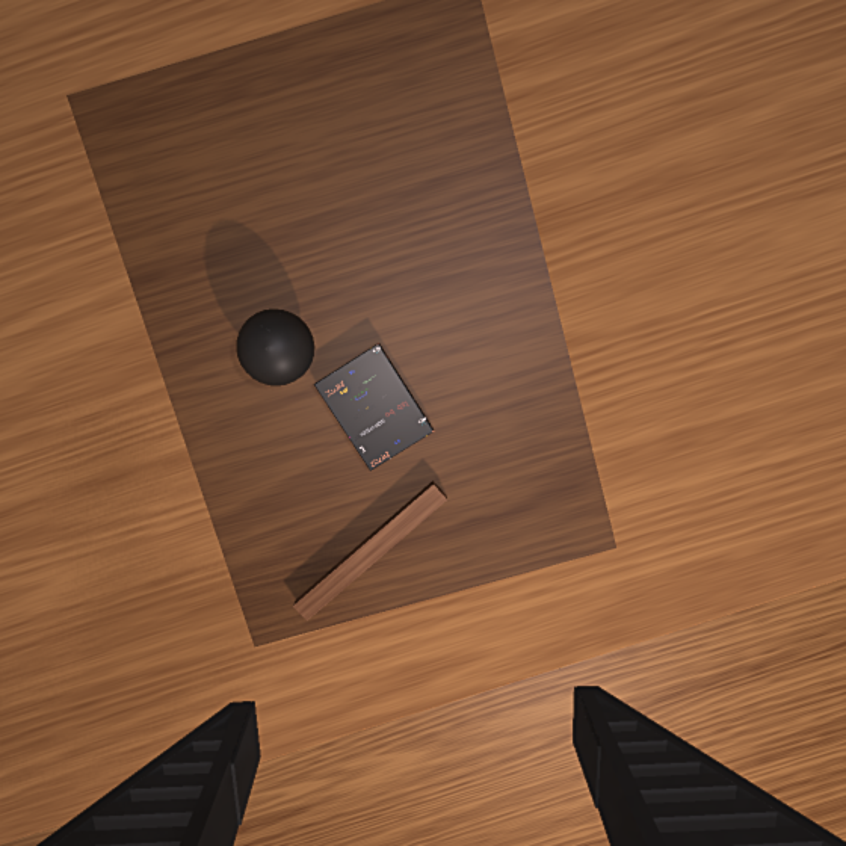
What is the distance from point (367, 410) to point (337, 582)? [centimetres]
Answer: 14 centimeters.
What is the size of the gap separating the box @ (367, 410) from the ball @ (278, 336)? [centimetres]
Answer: 1 centimeter.
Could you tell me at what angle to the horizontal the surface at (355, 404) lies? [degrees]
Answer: 0 deg.
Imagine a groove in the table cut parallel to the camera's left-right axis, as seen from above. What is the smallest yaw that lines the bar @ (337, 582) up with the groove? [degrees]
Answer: 42 deg.
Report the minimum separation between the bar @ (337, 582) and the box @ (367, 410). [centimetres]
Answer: 3 centimeters.
